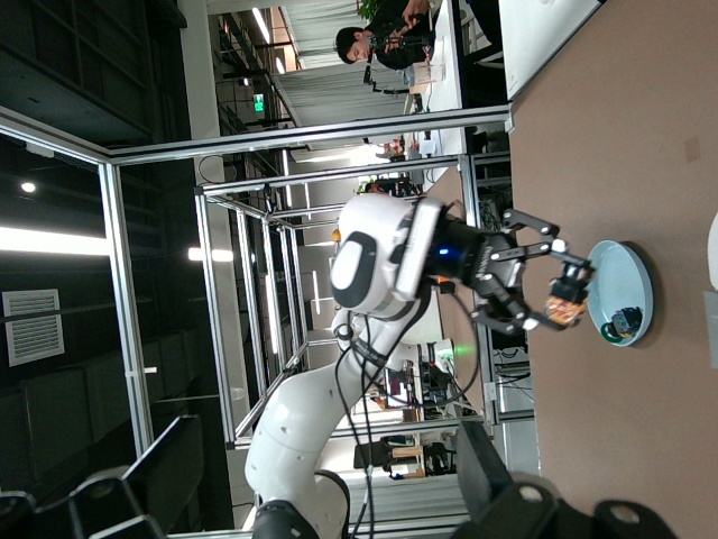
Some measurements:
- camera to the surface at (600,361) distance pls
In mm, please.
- Somewhere near 849 millimeters.
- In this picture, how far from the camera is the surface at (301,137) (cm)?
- 123.6 centimeters.
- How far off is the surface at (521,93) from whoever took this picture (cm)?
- I'd say 112.3 centimeters.
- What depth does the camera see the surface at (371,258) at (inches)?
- Around 20.1 inches.
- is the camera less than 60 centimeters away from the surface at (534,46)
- No
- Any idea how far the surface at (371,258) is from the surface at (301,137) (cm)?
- Around 83.3 centimeters, point to point.
